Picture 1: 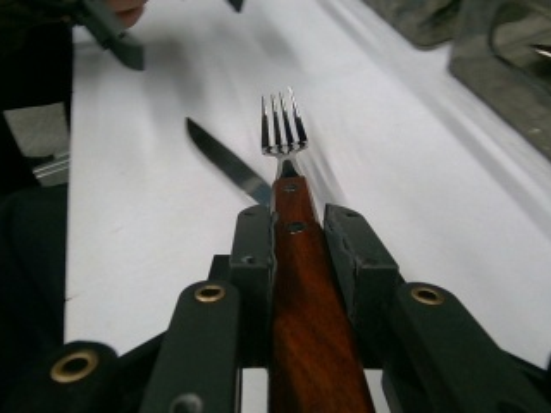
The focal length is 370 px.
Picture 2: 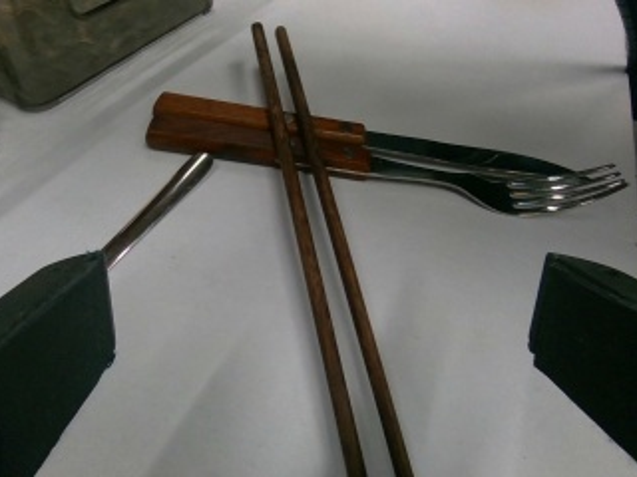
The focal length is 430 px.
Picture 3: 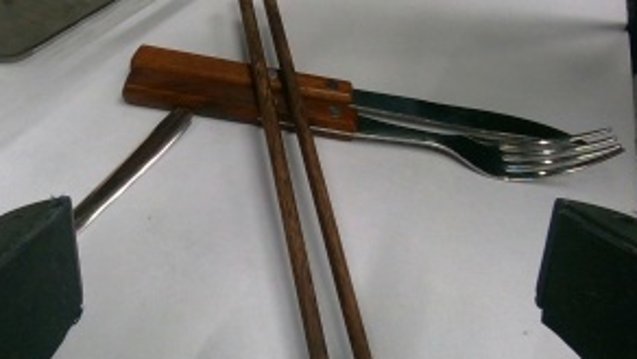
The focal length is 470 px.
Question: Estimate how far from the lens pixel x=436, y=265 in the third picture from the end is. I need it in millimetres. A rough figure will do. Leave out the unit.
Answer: 177

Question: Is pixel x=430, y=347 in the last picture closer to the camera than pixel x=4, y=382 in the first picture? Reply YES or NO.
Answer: YES.

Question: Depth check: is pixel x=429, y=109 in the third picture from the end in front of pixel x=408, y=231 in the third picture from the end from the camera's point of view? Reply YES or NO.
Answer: NO.

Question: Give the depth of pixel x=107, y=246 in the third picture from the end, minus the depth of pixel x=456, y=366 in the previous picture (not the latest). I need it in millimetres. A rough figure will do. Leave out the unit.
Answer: 72

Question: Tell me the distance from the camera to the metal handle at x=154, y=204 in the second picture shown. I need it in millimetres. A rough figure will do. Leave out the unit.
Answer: 163

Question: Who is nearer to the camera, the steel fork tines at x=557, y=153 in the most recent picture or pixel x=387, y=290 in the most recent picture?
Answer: pixel x=387, y=290 in the most recent picture

